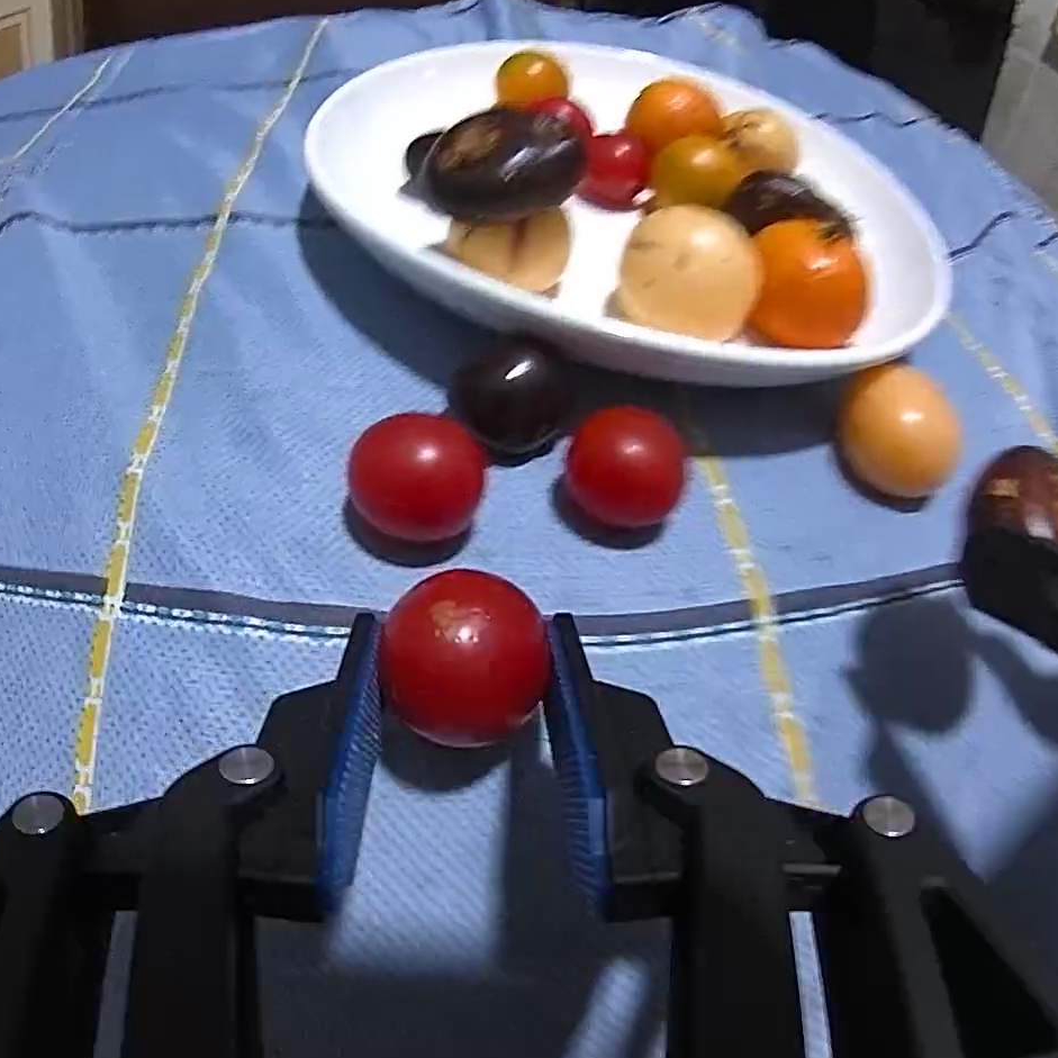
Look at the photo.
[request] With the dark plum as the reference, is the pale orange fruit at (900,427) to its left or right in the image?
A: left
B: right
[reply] B
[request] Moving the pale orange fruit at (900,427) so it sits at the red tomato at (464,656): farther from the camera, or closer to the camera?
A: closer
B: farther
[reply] A
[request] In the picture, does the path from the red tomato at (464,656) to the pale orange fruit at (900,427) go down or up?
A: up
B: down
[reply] A
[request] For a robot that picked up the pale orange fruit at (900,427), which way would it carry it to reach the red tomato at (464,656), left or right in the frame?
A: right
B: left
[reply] B
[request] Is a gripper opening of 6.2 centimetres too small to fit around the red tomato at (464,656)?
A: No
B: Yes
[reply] A
